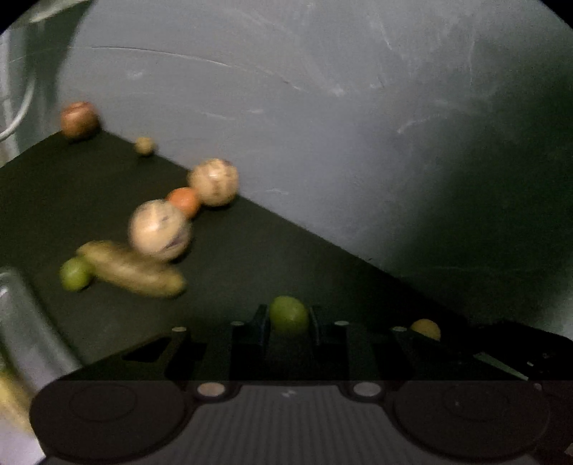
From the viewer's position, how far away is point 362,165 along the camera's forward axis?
233 millimetres

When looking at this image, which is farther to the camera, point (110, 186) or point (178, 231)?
point (110, 186)

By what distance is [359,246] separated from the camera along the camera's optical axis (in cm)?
28.9

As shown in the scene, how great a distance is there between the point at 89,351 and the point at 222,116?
24.9 centimetres

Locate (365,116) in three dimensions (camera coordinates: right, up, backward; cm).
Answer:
(6.5, 11.2, -20.2)

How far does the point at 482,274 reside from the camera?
0.796 ft

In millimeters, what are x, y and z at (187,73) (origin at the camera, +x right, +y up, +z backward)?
(-110, 188, -228)

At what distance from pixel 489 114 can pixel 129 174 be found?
35.7 centimetres

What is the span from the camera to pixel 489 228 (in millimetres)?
211

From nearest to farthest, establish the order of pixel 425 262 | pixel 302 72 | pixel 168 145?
pixel 302 72, pixel 425 262, pixel 168 145

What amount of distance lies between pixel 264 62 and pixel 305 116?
6.5 centimetres

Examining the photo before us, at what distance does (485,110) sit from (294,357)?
0.819 ft

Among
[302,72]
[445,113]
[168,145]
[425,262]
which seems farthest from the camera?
[168,145]

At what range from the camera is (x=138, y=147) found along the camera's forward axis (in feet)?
0.90

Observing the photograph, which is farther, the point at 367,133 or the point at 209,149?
the point at 209,149

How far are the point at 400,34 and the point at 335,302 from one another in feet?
0.77

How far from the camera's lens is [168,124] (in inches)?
11.01

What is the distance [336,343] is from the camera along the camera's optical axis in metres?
0.10

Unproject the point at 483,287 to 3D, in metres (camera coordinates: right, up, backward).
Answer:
(0.230, -0.049, -0.251)

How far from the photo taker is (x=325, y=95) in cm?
20.3

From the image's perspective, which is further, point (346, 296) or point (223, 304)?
point (346, 296)

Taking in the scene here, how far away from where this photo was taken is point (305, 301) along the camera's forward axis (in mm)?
216

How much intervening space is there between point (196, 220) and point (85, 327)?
139mm
